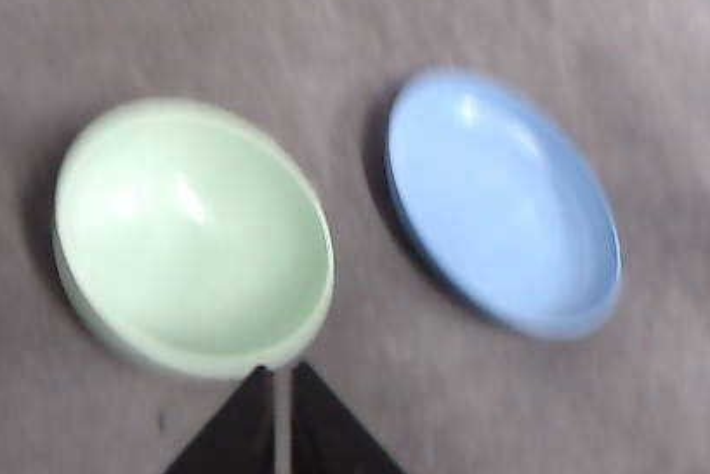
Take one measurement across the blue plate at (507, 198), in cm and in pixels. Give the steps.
Actual size ≈ 20.6 cm
Edge pixels: (394, 99), (610, 315)
Size in the image = √((610 - 394)² + (315 - 99)²) = 305 px
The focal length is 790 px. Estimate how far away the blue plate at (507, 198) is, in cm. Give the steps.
Depth = focal length × actual size / size in the image = 790 × 20.6 / 305 = 53.4 cm
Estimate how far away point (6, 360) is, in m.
0.34
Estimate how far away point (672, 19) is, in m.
0.89
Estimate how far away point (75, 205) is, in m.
0.34
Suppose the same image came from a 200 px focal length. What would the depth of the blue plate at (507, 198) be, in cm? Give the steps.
Depth = focal length × actual size / size in the image = 200 × 20.6 / 305 = 13.5 cm
